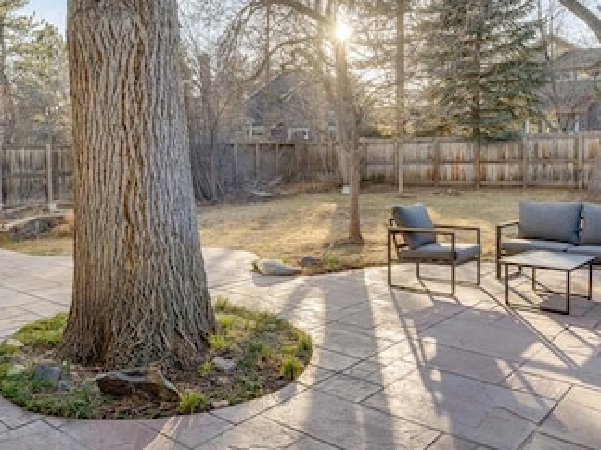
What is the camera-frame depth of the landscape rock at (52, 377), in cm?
313.3
